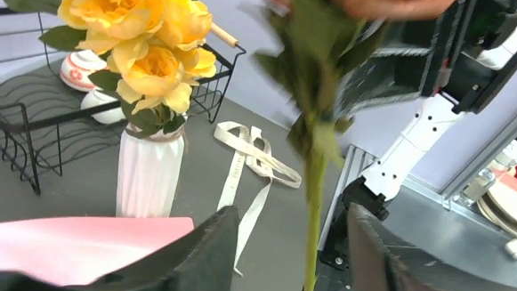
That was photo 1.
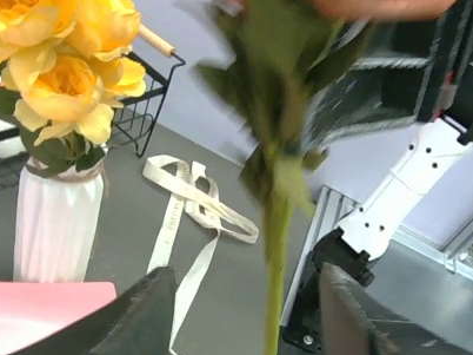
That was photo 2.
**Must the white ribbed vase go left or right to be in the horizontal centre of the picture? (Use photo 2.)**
right

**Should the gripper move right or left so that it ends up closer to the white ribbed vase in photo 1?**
left

